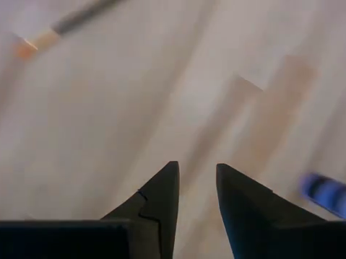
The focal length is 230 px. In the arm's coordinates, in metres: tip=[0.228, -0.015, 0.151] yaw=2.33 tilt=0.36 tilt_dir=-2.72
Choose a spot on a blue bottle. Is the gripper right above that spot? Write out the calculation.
Blue bottle: pixel (341, 199)
Where the gripper would land: (169, 146)
Error right in the image ≈ 0.159 m
Error up in the image ≈ -0.049 m
Image right, in the arm's axes = (cos(yaw), sin(yaw)) = (cos(2.33), sin(2.33)) = (-0.688, 0.725)
Image up, in the arm's axes = (-sin(yaw), cos(yaw)) = (-0.725, -0.688)
Move = error right × image right + error up × image up = 0.159 × (-0.688, 0.725) + (-0.049) × (-0.725, -0.688) = (-0.074, 0.149) m
New position = tip + move = (0.228, -0.015) + (-0.074, 0.149) = (0.154, 0.134) m
Length of the move = √((-0.074)² + 0.149²) = 0.166 m
Lined up (within 0.02 m)? 0.166 ≥ 0.02, so no
